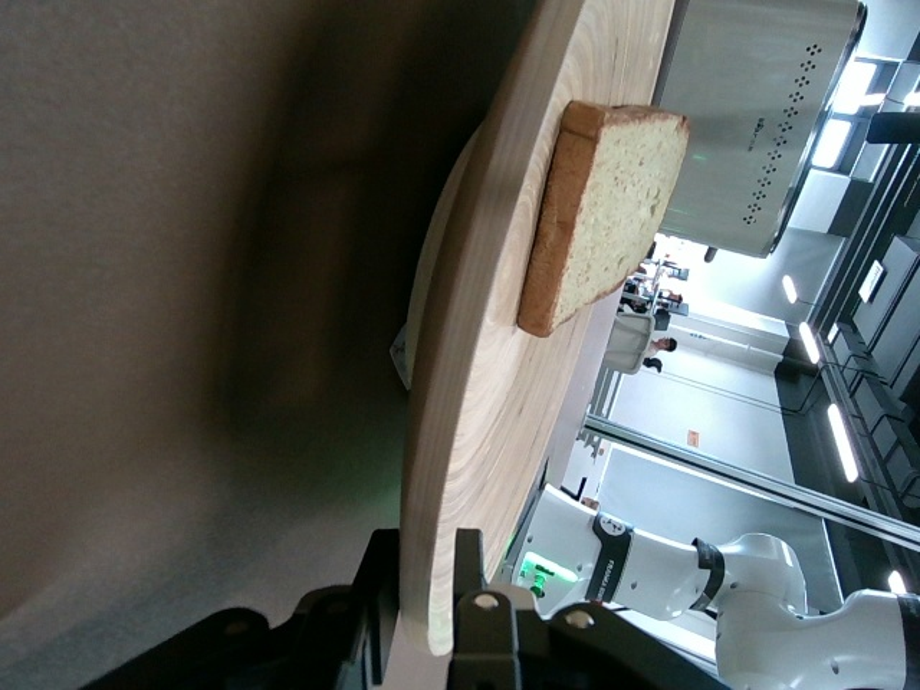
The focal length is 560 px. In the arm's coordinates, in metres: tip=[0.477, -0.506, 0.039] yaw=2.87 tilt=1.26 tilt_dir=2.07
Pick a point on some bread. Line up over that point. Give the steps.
Bread: pixel (618, 157)
Going straight down, the gripper lands at: (314, 510)
Error right in the image: about 0.094 m
Error up in the image: about 0.083 m
Image right, in the arm's axes = (cos(yaw), sin(yaw)) = (cos(2.87), sin(2.87)) = (-0.963, 0.268)
Image up, in the arm's axes = (-sin(yaw), cos(yaw)) = (-0.268, -0.963)
Move = error right * image right + error up * image up = 0.094 * (-0.963, 0.268) + 0.083 * (-0.268, -0.963) = (-0.113, -0.055) m
Goal = tip + move = (0.477, -0.506) + (-0.113, -0.055) = (0.364, -0.561) m
Length of the move = sqrt((-0.113)^2 + (-0.055)^2) = 0.126 m
Lined up already (within 0.02 m)? 0.126 >= 0.02, so no
